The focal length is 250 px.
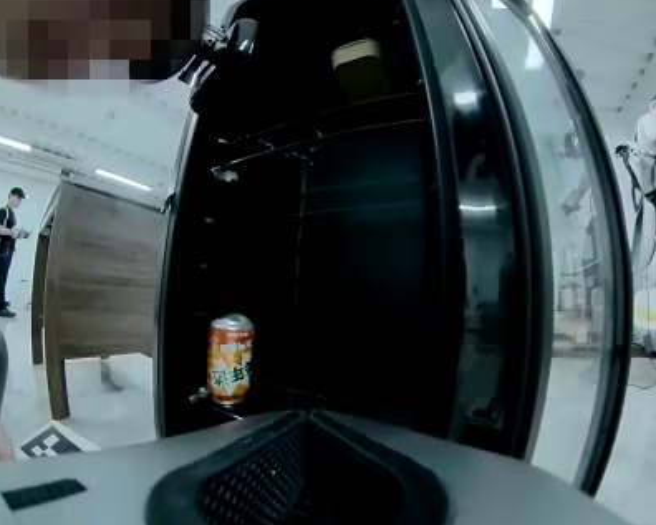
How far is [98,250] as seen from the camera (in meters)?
0.633

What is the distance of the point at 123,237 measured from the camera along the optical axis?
0.714m

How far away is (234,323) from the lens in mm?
305

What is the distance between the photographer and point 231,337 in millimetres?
298

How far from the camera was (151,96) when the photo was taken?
2.557 m

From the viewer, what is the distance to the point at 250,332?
317 mm

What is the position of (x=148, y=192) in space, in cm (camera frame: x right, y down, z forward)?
(-402.0, -165.2, 482.4)

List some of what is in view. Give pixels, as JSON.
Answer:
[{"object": "open fridge", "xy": [330, 249]}]

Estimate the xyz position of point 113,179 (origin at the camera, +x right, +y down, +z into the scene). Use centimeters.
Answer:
(-419.3, -173.9, 390.4)

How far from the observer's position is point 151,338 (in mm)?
775

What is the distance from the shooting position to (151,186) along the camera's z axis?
4.539m

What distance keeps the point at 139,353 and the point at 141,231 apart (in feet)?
1.469
